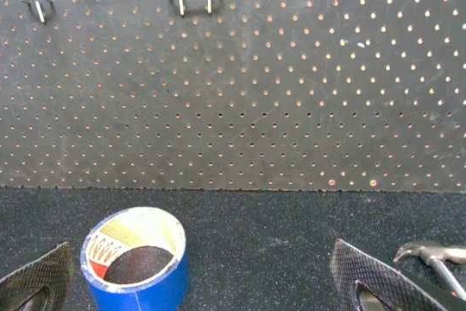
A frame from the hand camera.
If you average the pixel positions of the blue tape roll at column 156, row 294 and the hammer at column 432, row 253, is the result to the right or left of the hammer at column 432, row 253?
left

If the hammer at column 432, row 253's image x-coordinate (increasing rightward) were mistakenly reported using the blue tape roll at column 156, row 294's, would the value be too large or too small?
too small

